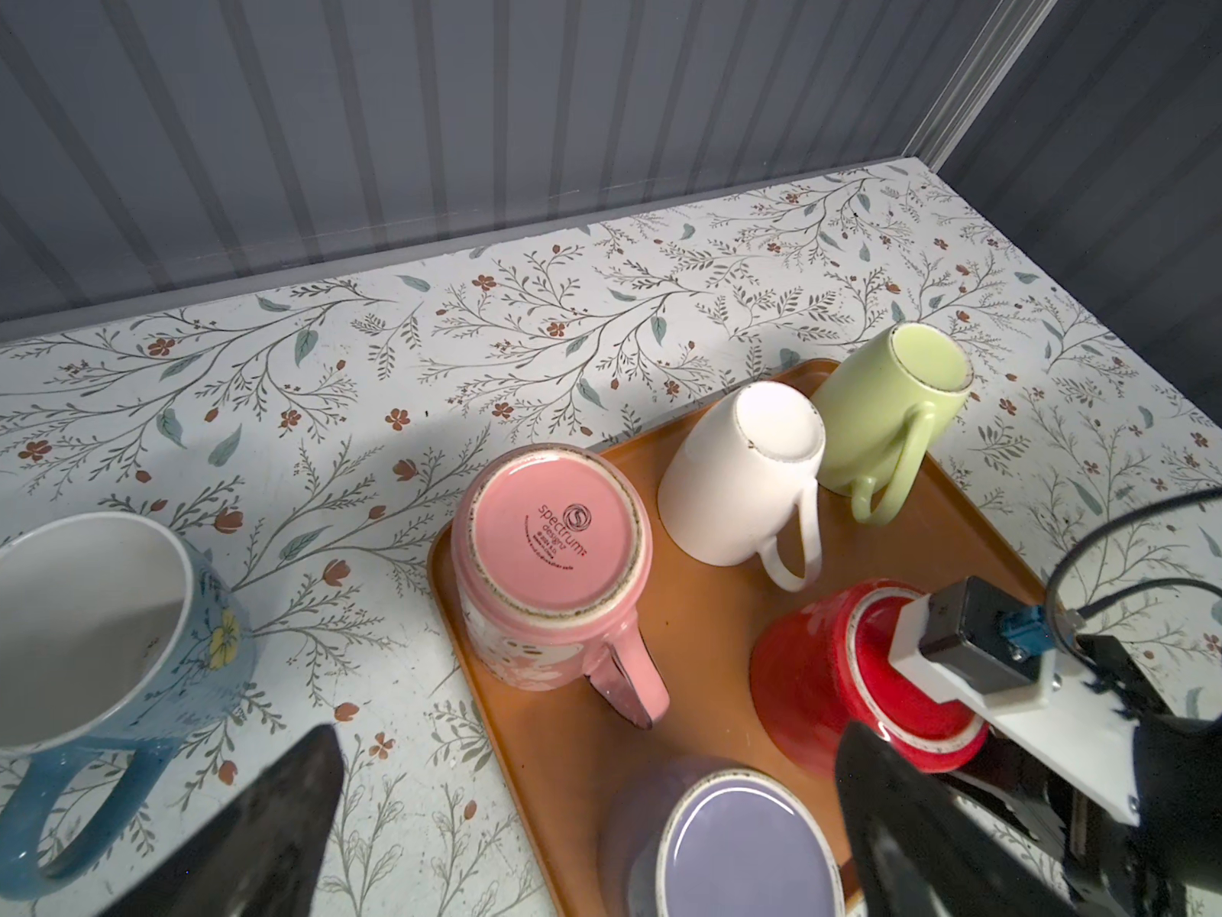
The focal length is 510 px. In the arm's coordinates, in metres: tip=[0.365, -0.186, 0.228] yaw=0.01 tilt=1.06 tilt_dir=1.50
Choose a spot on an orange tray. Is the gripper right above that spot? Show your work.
Orange tray: pixel (703, 627)
Spot straight below the gripper: (533, 794)
Gap right in the image ≈ 0.103 m
Gap up in the image ≈ 0.083 m
Image right, in the arm's axes = (cos(yaw), sin(yaw)) = (cos(0.01), sin(0.01)) = (1.000, 0.010)
Image up, in the arm's axes = (-sin(yaw), cos(yaw)) = (-0.010, 1.000)
Move = gap right * image right + gap up * image up = 0.103 * (1.000, 0.010) + 0.083 * (-0.010, 1.000) = (0.102, 0.084) m
Target = tip + move = (0.365, -0.186) + (0.102, 0.084) = (0.467, -0.102) m
Length of the move = sqrt(0.102^2 + 0.084^2) = 0.132 m
Lined up (within 0.02 m)? 0.132 >= 0.02, so no
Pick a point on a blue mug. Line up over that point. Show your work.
Blue mug: pixel (83, 658)
Spot straight below the gripper: (533, 794)
Gap right in the image ≈ -0.214 m
Gap up in the image ≈ 0.049 m
Image right, in the arm's axes = (cos(yaw), sin(yaw)) = (cos(0.01), sin(0.01)) = (1.000, 0.010)
Image up, in the arm's axes = (-sin(yaw), cos(yaw)) = (-0.010, 1.000)
Move = gap right * image right + gap up * image up = -0.214 * (1.000, 0.010) + 0.049 * (-0.010, 1.000) = (-0.214, 0.047) m
Target = tip + move = (0.365, -0.186) + (-0.214, 0.047) = (0.151, -0.139) m
Length of the move = sqrt((-0.214)^2 + 0.047^2) = 0.219 m
Lined up to begin with (within 0.02 m)? 0.219 >= 0.02, so no
